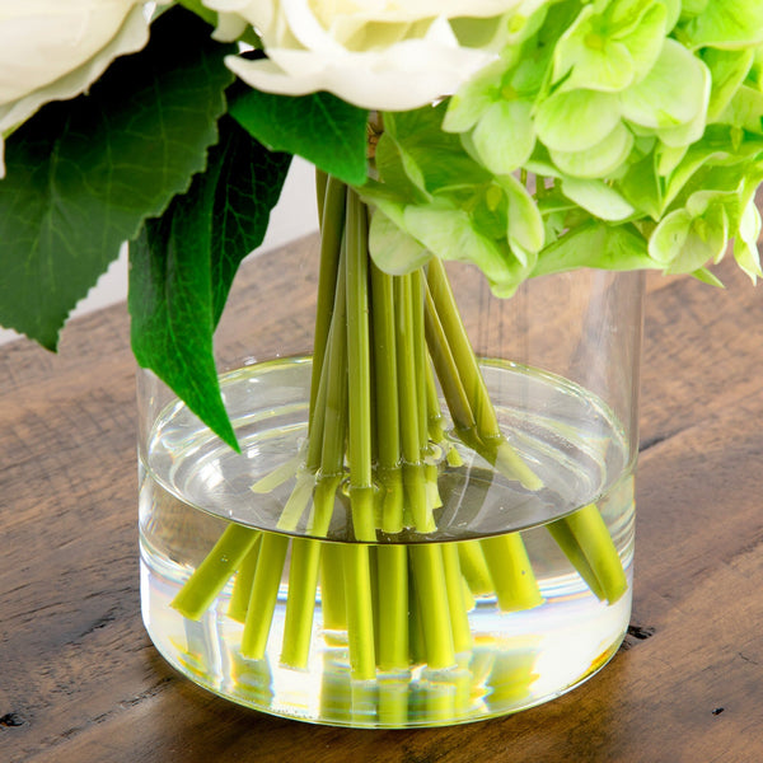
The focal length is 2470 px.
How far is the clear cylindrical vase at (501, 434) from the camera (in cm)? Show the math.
Edges: (334, 179), (334, 726)
Physical span ≈ 14.3 cm
Span in the image = 726 - 179 = 547 px
Depth = focal length * physical span / span in the image = 2470 * 14.3 / 547 = 64.6 cm
